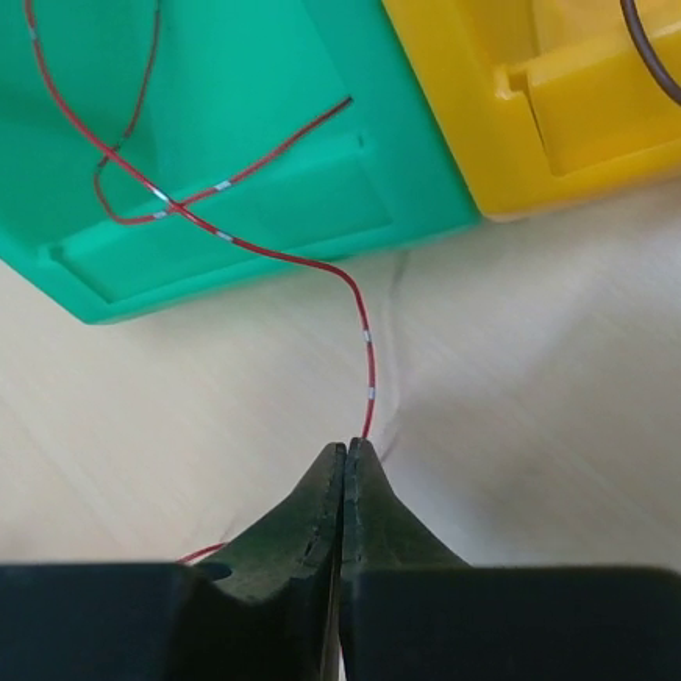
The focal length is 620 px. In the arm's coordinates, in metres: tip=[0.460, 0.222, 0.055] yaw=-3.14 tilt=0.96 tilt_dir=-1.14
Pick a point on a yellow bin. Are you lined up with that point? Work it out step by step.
Yellow bin: pixel (550, 108)
Going straight down, the gripper lands at: (394, 447)
Gap right in the picture ≈ 0.054 m
Gap up in the picture ≈ 0.065 m
Picture right, in the arm's axes = (cos(yaw), sin(yaw)) = (cos(-3.14), sin(-3.14)) = (-1.000, -0.002)
Picture up, in the arm's axes = (-sin(yaw), cos(yaw)) = (0.002, -1.000)
Move = gap right * picture right + gap up * picture up = 0.054 * (-1.000, -0.002) + 0.065 * (0.002, -1.000) = (-0.054, -0.065) m
Target = tip + move = (0.460, 0.222) + (-0.054, -0.065) = (0.406, 0.157) m
Distance to move = sqrt((-0.054)^2 + (-0.065)^2) = 0.085 m
Lined up (within 0.02 m)? 0.085 >= 0.02, so no
